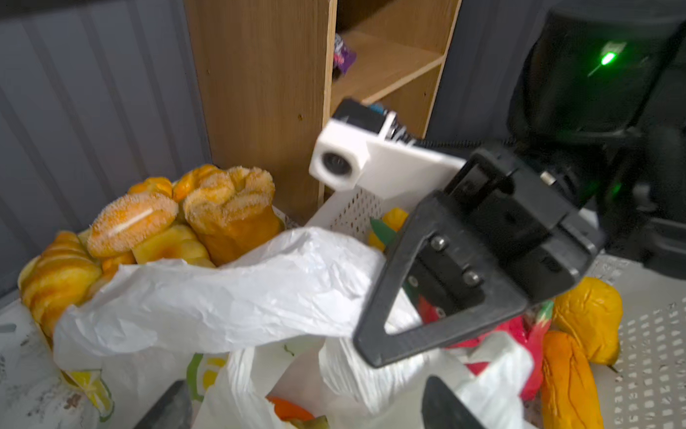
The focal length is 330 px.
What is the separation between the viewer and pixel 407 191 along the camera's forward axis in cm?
20.9

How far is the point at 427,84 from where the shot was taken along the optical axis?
23.93 inches

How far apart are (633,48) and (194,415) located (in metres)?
0.27

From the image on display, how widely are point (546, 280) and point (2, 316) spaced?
1.787 feet

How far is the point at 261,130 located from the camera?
455 millimetres

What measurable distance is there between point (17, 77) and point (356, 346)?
1.455ft

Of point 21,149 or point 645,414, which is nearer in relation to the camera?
point 645,414

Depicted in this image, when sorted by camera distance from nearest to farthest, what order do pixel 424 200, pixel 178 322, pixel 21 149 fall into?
pixel 178 322
pixel 424 200
pixel 21 149

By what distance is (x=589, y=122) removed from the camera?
0.19m

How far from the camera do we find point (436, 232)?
172 mm

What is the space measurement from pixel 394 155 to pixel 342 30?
0.53 m

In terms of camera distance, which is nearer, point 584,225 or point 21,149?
point 584,225

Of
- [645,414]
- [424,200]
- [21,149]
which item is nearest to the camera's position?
[424,200]

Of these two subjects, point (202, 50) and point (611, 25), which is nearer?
point (611, 25)

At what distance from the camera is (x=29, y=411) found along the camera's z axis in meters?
0.30

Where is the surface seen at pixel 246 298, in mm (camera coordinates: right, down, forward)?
(-45, 36, 148)

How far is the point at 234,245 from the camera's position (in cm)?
39.4

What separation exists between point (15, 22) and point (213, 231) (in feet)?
0.94

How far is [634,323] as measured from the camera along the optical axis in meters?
0.39

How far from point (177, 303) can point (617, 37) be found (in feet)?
0.77

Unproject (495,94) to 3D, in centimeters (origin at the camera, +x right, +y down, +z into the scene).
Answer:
(26.4, -20.0, 61.8)

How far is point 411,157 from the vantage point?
19.3cm

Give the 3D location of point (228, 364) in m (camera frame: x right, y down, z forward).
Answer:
(-0.053, 0.065, 0.148)
